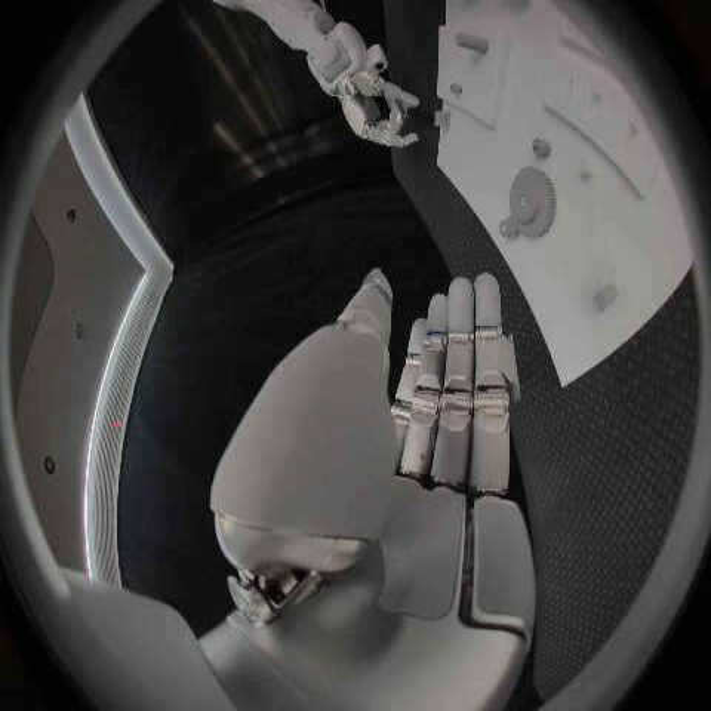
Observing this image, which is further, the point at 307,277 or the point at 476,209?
the point at 307,277

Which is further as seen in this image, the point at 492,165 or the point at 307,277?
the point at 307,277

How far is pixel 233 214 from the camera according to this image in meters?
1.38

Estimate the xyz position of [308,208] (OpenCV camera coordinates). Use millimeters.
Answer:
(-439, -1023, 1546)

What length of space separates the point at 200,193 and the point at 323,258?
122.8 cm

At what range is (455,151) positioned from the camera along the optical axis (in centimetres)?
26.2

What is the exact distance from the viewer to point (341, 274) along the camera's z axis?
42.02 inches

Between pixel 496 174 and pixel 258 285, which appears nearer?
pixel 496 174

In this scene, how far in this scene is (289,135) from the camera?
1.08 meters

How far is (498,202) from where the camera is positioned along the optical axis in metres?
0.21

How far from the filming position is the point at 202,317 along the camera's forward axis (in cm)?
100.4

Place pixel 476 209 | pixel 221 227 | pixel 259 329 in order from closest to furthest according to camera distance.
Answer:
pixel 476 209, pixel 259 329, pixel 221 227

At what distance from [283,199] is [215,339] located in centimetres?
115.2

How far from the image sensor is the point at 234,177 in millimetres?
1178

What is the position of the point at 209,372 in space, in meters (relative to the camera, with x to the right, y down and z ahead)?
(-0.715, 0.065, 0.808)

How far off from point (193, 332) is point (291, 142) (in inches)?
50.49

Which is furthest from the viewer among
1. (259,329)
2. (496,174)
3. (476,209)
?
(259,329)

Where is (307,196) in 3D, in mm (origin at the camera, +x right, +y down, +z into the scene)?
(-450, -1102, 1509)

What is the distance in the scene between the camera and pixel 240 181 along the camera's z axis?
4.011 feet

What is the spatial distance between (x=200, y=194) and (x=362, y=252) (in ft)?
4.67

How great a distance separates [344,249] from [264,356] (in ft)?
2.34

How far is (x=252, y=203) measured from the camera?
1387mm

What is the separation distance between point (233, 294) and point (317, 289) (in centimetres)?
55.3
